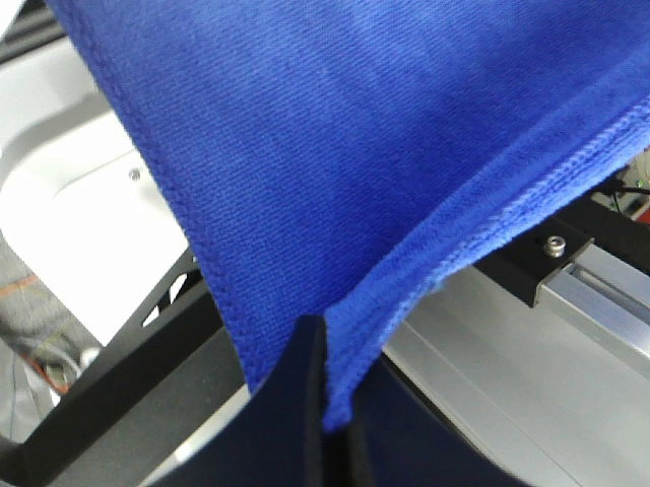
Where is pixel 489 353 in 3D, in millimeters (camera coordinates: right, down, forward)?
(115, 92, 351)

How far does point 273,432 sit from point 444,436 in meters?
0.02

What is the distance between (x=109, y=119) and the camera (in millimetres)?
363

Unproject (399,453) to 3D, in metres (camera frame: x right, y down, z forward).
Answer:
(0.010, 0.030, 0.066)

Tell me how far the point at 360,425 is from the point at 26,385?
109.9cm

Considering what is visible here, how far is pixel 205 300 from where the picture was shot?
29.1cm

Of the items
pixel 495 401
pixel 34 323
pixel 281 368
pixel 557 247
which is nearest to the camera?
pixel 281 368

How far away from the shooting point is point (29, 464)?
21.9cm

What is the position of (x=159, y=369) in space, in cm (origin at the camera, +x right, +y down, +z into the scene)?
(-8.3, 7.6, 25.7)

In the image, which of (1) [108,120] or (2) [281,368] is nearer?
(2) [281,368]

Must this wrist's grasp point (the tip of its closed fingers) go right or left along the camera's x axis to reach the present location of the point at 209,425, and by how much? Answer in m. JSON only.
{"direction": "left", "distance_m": 0.069}

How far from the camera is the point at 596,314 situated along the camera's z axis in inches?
9.64

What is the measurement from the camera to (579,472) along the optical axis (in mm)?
296

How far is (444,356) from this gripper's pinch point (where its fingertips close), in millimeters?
256

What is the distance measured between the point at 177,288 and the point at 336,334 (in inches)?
9.84

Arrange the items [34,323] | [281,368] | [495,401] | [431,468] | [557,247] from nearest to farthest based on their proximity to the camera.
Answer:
[431,468] < [281,368] < [557,247] < [495,401] < [34,323]

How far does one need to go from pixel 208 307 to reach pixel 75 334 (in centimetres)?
91.4

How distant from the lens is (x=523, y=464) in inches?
11.95

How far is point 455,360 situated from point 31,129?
34.0cm

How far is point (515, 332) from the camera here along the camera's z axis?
14.12 inches

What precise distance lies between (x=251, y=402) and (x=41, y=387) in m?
1.11

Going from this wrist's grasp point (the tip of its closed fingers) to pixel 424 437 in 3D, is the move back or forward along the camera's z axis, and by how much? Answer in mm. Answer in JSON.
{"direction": "back", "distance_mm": 51}

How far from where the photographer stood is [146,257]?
42.1 cm

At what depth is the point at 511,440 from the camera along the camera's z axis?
313 millimetres

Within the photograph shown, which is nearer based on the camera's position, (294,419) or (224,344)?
(294,419)

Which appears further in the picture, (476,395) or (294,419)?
(476,395)

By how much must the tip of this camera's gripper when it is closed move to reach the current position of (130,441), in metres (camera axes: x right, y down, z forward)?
(-0.093, 0.075, 0.125)
